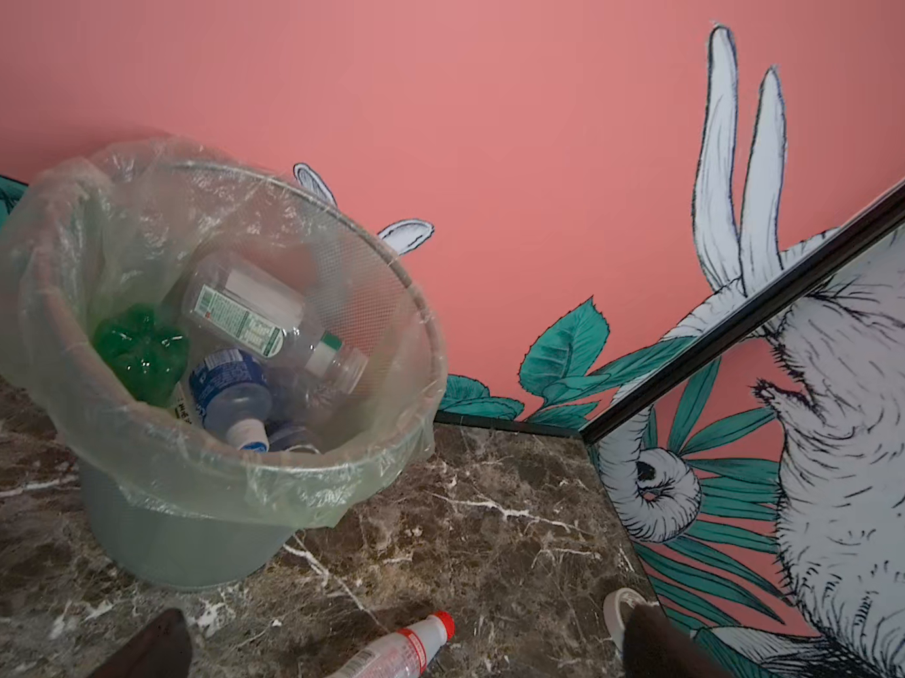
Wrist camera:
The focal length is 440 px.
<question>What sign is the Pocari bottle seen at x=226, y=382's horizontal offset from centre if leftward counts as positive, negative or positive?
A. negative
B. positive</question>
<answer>B</answer>
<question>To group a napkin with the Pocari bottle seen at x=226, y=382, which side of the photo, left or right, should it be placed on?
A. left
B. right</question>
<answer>A</answer>
